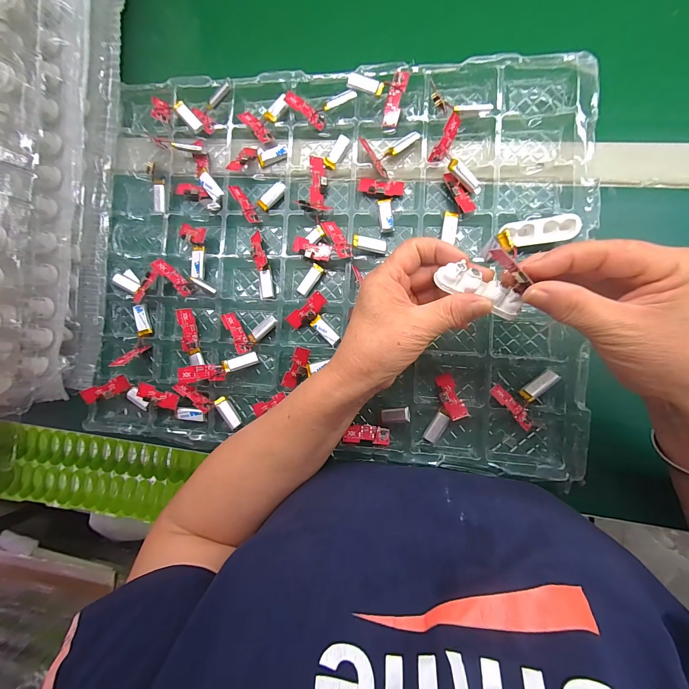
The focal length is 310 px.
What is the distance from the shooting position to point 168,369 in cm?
33.8

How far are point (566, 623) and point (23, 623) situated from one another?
0.85 metres

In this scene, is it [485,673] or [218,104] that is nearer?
[485,673]

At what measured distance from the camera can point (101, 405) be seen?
1.085 feet

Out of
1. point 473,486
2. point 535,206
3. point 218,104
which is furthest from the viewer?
point 218,104

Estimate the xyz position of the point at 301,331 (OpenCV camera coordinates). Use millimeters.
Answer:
(-44, -13, 322)

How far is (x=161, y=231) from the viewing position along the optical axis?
336 mm

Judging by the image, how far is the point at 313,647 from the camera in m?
0.16

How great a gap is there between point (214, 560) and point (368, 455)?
0.14 meters

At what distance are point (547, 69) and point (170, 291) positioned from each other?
42.0 centimetres

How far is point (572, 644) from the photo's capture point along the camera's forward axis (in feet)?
0.53

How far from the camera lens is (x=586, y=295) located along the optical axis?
0.18 metres

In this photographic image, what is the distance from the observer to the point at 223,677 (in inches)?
6.23

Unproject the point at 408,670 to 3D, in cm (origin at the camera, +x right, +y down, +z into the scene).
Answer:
(3.3, 16.7, 16.1)

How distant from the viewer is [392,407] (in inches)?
11.77

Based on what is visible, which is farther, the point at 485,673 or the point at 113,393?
the point at 113,393

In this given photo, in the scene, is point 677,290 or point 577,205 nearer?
point 677,290

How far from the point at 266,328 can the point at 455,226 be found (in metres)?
0.21

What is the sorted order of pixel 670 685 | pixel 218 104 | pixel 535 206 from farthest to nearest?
pixel 218 104, pixel 535 206, pixel 670 685

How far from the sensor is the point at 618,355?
0.592 feet

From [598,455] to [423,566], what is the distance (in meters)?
0.23

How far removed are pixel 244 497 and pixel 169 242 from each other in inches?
10.51

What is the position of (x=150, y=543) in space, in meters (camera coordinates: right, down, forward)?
(-0.161, 0.166, 0.262)
